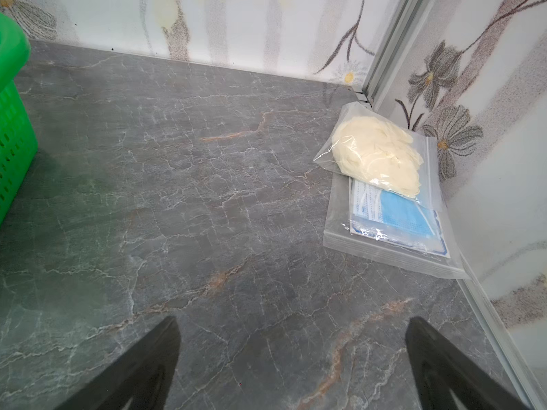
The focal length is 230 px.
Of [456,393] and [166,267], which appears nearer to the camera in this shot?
[456,393]

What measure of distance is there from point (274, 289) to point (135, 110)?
0.272 meters

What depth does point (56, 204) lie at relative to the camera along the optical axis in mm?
218

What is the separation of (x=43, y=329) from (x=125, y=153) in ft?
0.528

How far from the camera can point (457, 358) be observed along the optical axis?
0.071 metres

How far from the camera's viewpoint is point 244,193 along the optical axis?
0.848ft

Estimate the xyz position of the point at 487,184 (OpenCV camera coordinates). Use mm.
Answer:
(270, -24, 271)

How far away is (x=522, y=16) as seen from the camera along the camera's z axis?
23.9 centimetres

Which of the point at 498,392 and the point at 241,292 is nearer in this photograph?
the point at 498,392

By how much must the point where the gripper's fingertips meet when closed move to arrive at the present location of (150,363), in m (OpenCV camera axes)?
(-0.049, 0.001, -0.014)

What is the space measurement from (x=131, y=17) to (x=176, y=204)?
33.0 centimetres

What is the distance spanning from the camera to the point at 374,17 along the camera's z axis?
1.362 ft

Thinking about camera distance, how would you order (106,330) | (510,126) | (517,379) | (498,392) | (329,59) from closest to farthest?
1. (498,392)
2. (106,330)
3. (517,379)
4. (510,126)
5. (329,59)

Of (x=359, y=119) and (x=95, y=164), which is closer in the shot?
(x=95, y=164)

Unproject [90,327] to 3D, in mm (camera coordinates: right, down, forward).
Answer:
(-126, 79, 171)

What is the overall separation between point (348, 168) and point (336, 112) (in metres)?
0.156

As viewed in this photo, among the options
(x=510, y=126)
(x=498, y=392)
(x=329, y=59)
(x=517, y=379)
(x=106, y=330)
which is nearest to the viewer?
(x=498, y=392)

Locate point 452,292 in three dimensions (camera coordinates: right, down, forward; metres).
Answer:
(0.187, 0.085, 0.229)

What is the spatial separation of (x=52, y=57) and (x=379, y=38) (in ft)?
1.772

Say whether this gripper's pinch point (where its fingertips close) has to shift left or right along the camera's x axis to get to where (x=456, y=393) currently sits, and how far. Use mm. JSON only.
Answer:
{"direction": "right", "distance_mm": 49}

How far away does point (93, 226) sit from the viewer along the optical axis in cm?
21.2

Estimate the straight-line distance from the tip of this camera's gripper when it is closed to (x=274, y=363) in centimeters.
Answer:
9.9

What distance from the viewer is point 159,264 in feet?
0.662

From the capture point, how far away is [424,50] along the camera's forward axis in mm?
368

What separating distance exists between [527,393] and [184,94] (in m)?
0.486

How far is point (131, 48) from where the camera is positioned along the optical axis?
40.3cm

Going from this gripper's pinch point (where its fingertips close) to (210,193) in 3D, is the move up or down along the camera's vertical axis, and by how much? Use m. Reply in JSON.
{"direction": "up", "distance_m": 0.060}
